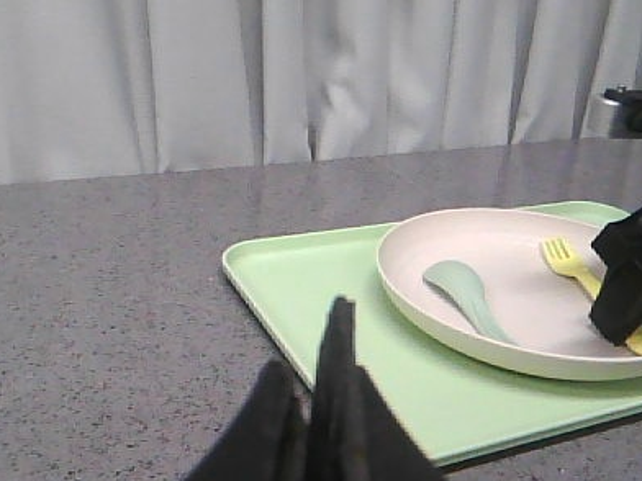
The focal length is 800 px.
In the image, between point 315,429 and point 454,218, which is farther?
point 454,218

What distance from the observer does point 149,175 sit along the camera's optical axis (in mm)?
766

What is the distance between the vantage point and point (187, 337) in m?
0.504

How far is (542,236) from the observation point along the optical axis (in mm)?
642

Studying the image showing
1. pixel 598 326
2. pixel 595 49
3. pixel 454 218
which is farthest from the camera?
pixel 595 49

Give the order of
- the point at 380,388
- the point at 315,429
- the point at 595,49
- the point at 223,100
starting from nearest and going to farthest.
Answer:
the point at 315,429 → the point at 380,388 → the point at 223,100 → the point at 595,49

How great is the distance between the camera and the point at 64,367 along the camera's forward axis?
18.34 inches

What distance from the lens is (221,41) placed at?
2.455ft

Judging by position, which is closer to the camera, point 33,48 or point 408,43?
point 33,48

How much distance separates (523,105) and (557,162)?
3.86 inches

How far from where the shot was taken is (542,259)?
626 millimetres

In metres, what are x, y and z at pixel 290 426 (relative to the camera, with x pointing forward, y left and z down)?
(0.106, 0.004, 0.024)

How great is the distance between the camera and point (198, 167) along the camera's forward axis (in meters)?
0.795

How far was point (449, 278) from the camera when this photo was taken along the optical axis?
55.9 centimetres

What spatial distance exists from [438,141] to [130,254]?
428mm

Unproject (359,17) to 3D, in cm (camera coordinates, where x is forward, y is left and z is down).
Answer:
(80.0, -3.8, -22.3)

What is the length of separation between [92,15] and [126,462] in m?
0.438

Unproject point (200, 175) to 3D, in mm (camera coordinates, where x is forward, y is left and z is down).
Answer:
(775, 116, -63)

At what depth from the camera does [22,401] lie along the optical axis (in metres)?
0.435

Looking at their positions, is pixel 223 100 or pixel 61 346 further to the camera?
pixel 223 100

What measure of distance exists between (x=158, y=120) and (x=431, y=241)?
0.983 ft

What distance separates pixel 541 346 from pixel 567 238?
0.155 metres

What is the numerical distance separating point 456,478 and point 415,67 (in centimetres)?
54.4
